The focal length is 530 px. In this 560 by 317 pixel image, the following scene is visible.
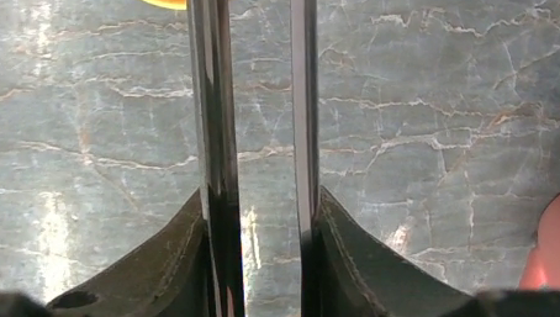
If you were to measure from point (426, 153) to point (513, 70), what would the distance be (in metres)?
0.06

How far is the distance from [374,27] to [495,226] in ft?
0.45

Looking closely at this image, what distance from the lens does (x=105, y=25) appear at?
21.7cm

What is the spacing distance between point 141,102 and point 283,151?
7.0 cm

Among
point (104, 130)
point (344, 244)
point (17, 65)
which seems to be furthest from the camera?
point (104, 130)

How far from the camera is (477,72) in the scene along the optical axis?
0.780 feet

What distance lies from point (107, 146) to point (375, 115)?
12.7 cm

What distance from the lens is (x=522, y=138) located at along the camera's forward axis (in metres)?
0.26

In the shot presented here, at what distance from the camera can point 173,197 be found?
0.884ft

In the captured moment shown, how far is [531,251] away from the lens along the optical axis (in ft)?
0.99

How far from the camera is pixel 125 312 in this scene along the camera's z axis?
2.59 inches

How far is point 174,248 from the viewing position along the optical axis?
99 mm

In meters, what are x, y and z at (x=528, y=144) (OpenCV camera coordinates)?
(0.122, -0.007, 0.262)

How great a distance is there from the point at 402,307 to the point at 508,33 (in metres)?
0.19

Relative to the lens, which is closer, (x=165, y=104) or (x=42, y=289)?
(x=165, y=104)

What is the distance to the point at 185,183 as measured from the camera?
265mm

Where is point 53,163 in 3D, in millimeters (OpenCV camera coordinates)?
(-109, 2, 254)

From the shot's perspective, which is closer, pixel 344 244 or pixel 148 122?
pixel 344 244

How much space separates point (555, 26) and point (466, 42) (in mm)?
38

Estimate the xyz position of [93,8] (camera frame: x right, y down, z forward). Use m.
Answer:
(-0.076, -0.061, 0.212)

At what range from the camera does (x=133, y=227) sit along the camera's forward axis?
0.914ft

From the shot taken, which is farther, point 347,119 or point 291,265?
point 291,265

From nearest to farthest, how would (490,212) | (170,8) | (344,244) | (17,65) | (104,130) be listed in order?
(344,244) → (170,8) → (17,65) → (104,130) → (490,212)
